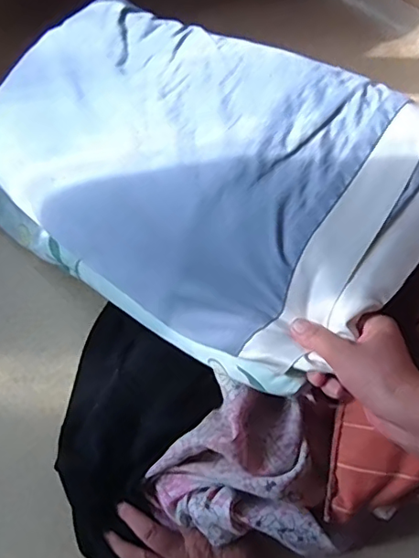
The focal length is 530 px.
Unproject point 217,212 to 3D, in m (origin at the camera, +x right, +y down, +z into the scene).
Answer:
(0.007, -0.062, 0.484)

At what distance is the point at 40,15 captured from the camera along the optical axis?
842 millimetres

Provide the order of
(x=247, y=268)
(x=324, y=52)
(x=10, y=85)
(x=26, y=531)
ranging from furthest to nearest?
(x=324, y=52)
(x=10, y=85)
(x=26, y=531)
(x=247, y=268)

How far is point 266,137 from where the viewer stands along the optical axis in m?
0.50

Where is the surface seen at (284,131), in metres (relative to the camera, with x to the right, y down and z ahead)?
(0.073, -0.145, 0.507)

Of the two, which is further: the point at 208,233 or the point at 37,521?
the point at 37,521

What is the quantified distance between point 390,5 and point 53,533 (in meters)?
0.88

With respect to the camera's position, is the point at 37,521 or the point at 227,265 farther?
the point at 37,521

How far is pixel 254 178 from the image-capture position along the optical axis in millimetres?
485

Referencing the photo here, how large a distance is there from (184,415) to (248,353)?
4.55 inches

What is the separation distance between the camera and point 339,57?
88.9cm

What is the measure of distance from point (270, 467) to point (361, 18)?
2.422 ft

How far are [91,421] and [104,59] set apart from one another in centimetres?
40.3

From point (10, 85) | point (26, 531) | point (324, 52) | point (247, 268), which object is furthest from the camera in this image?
point (324, 52)

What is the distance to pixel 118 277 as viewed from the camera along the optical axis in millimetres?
537

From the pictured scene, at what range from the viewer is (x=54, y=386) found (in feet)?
2.02

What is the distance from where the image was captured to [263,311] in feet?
1.55

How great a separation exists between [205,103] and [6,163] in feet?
0.78

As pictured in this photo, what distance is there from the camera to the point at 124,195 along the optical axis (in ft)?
1.70

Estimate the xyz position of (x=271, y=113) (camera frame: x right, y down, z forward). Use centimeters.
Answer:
(6.1, -16.5, 51.5)

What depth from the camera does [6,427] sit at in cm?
59.2

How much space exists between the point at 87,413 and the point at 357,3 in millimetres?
766

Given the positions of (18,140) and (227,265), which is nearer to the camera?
(227,265)
